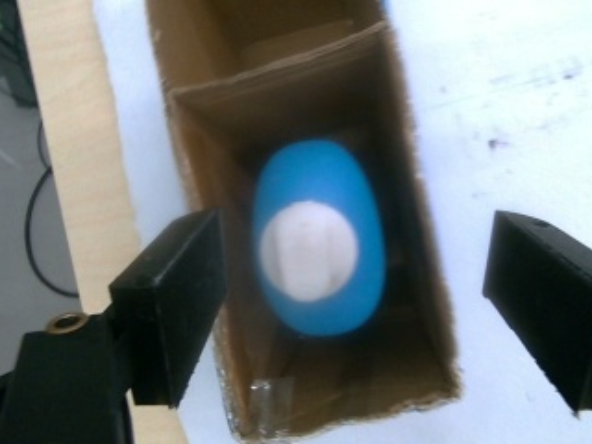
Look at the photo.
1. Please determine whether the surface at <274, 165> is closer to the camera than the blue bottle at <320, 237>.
No
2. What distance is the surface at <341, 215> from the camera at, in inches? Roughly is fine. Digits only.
5
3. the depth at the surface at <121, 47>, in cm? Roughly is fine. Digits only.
37
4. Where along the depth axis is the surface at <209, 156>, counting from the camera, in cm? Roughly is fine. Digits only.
20
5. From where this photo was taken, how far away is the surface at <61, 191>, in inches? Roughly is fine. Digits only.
15
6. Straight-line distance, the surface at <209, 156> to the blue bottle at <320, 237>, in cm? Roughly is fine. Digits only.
10
